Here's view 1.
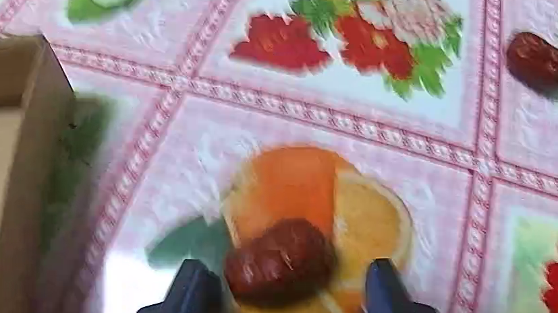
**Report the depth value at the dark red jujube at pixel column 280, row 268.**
~11.2 centimetres

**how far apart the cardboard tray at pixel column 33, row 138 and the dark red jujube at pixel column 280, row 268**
~9.0 centimetres

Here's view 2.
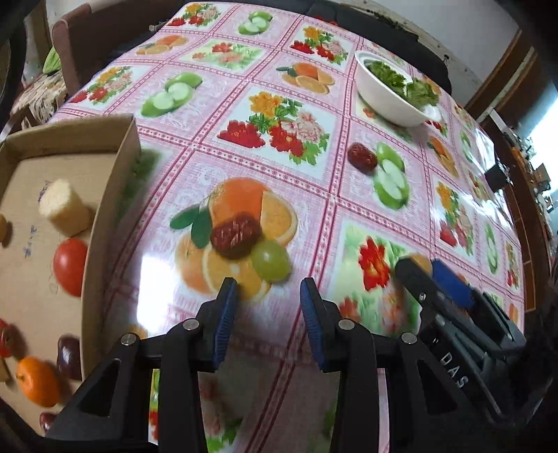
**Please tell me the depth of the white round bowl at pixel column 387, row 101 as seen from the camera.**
~19.8 centimetres

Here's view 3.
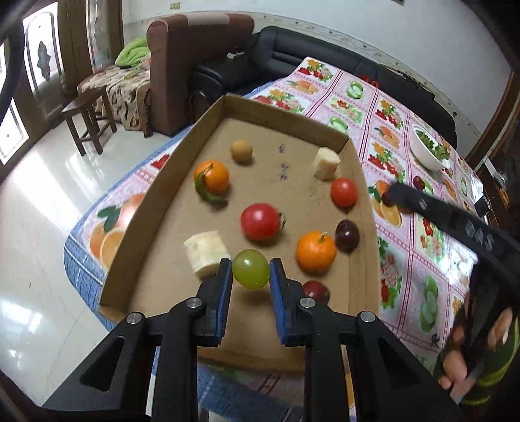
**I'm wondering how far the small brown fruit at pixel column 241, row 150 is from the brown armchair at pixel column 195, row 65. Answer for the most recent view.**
~130.5 centimetres

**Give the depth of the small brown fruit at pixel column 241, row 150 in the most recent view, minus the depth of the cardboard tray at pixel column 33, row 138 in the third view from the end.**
10.0 centimetres

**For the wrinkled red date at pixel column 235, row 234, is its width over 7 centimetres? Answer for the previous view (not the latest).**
no

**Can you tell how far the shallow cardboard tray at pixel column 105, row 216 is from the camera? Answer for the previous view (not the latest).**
~9.9 centimetres

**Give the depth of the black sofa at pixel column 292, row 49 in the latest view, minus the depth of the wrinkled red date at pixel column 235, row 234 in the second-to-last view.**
98.6 centimetres

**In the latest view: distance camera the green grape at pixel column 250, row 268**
~11.5 centimetres

